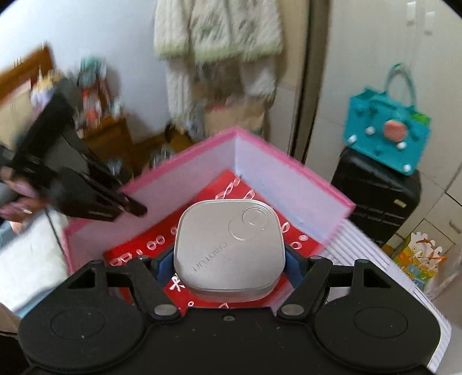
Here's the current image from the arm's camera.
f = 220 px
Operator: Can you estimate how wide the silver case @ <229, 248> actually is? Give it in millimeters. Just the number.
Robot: 63
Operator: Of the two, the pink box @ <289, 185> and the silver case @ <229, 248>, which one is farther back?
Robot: pink box
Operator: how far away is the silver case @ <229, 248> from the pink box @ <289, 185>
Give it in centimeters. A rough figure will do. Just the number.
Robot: 21
